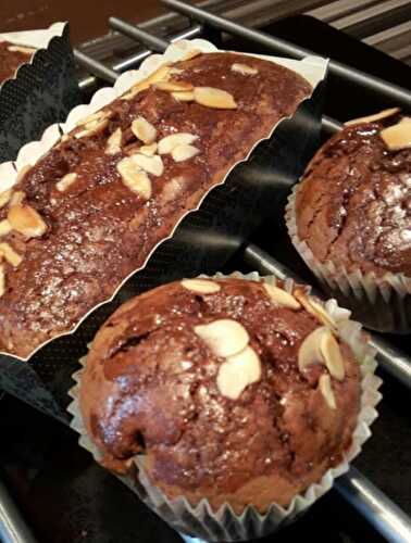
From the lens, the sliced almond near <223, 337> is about 322 millimetres away.
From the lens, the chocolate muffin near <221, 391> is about 316 millimetres away.
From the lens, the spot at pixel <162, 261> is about 373 millimetres away.
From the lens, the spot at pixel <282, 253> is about 418 millimetres away.
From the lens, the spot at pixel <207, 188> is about 390 millimetres away.
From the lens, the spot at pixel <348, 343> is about 344 millimetres away.
